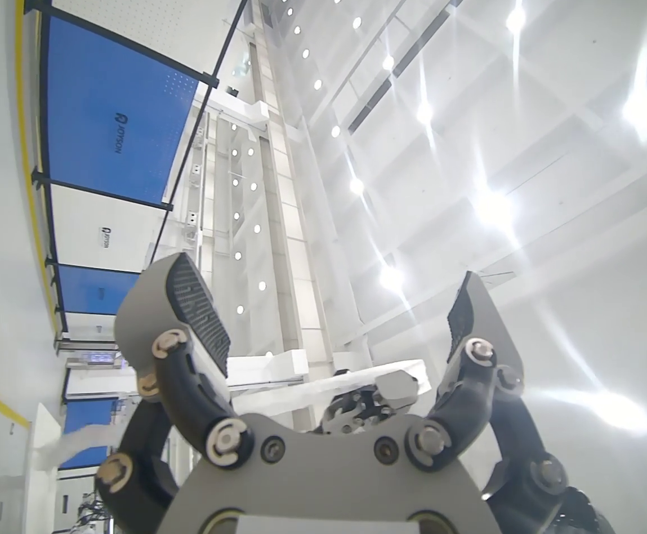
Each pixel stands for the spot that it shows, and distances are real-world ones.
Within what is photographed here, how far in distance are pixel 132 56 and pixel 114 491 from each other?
2519mm

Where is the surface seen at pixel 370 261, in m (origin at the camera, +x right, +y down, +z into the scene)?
(1.037, -0.119, 5.844)

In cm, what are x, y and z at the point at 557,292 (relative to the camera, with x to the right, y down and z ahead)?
(319.6, 34.9, 347.4)

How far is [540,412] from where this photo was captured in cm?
353.5

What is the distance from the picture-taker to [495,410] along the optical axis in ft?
0.251

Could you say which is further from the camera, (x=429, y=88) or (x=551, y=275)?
(x=429, y=88)

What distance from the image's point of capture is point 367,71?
6086mm

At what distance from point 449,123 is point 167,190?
471.8 cm

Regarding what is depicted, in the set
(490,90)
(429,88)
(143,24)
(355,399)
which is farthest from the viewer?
(429,88)

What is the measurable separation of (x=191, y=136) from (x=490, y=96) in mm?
4635

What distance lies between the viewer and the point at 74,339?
4.342m

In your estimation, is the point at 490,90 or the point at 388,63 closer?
the point at 490,90

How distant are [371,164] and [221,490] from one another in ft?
21.244

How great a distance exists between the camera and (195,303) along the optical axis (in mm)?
102

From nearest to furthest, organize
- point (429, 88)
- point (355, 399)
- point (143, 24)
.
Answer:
point (355, 399)
point (143, 24)
point (429, 88)

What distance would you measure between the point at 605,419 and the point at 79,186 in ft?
21.015

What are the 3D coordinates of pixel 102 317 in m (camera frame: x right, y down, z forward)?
(-3.388, 0.774, 4.096)

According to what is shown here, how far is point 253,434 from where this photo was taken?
0.065 m

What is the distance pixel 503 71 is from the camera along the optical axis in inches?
156.52

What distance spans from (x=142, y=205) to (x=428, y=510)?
330.6 centimetres

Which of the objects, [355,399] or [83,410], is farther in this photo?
[83,410]

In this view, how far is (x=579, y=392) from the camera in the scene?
322.2cm

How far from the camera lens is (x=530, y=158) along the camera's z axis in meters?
3.725
